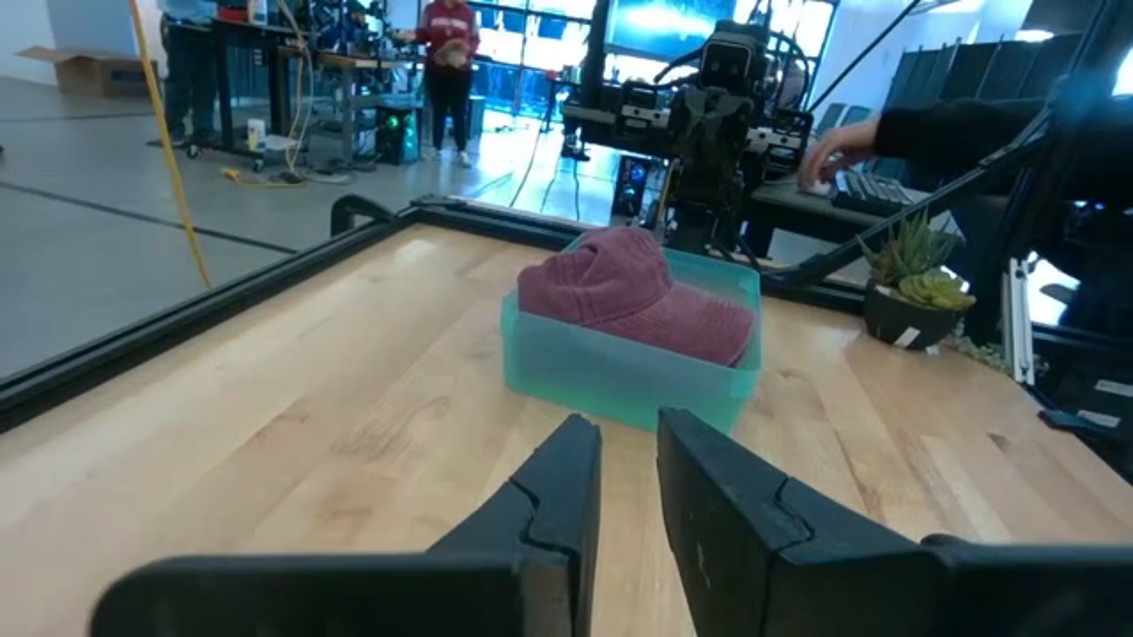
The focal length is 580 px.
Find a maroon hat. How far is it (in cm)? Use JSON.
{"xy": [604, 289], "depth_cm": 44.2}
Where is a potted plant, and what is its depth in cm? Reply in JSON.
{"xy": [917, 301], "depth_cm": 61.4}
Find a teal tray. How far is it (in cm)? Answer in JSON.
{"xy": [611, 377], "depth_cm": 40.2}
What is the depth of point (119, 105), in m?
4.852
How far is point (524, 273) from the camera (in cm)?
44.8
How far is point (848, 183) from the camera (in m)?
1.140
